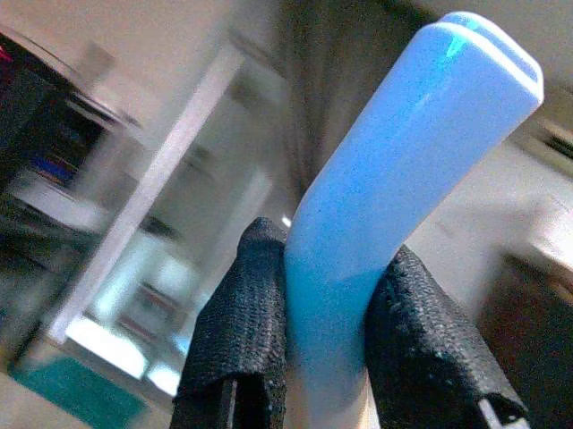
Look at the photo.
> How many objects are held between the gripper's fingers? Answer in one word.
One
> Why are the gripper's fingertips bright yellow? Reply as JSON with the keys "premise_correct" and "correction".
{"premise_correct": false, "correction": "The gripper's fingertips are black or dark grey, not bright yellow."}
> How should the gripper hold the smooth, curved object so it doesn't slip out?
Keep a firm, even grip on both sides of it and move it slowly.
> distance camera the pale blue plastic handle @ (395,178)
Roughly 6.5 centimeters.
